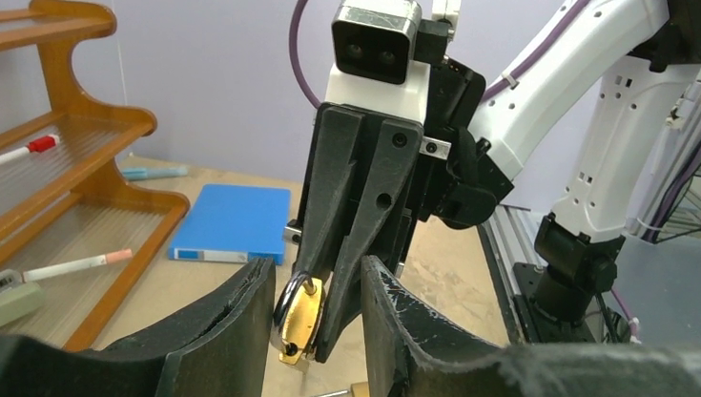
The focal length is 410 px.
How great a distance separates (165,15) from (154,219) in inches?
14.49

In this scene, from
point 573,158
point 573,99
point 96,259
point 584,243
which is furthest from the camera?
point 573,158

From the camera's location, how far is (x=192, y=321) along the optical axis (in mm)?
84

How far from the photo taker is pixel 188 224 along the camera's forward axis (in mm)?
627

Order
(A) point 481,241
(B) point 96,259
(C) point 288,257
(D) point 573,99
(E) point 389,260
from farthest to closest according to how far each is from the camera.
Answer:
(A) point 481,241 > (C) point 288,257 > (B) point 96,259 > (D) point 573,99 > (E) point 389,260

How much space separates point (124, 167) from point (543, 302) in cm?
75.9

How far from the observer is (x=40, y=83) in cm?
57.4

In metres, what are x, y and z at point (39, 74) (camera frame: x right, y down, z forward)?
(-0.447, -0.177, 0.568)

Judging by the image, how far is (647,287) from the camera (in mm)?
644

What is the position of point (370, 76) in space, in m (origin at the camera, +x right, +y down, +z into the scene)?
(0.011, -0.066, 0.221)

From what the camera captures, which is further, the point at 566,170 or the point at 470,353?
the point at 566,170

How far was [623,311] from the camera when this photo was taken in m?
0.584

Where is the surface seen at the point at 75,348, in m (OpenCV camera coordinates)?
(-0.278, 0.152, 0.402)

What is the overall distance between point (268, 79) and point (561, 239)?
546 mm

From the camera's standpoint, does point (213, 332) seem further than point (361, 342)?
No

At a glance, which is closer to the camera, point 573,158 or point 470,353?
point 470,353

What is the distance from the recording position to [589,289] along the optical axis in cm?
49.0

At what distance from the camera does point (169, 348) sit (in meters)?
0.066

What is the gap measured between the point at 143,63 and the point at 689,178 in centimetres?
100.2

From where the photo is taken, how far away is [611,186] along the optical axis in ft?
1.407

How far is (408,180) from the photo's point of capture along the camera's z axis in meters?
0.212

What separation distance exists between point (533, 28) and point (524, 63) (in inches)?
15.62

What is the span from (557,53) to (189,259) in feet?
1.650
